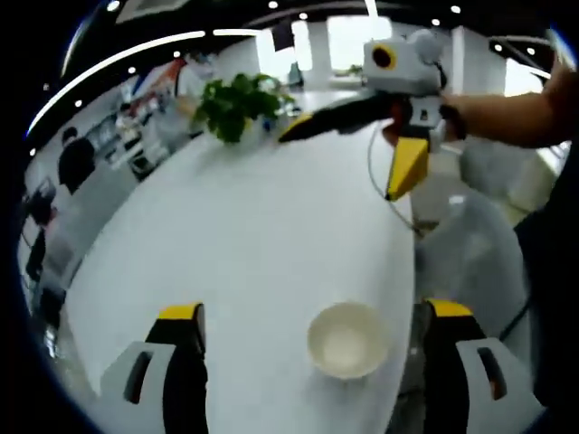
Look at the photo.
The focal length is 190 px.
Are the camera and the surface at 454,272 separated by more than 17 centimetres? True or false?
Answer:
true
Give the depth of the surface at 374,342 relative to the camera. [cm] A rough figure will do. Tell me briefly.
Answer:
It's 13 centimetres away.
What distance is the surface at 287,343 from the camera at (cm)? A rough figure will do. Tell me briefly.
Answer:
Around 23 centimetres.
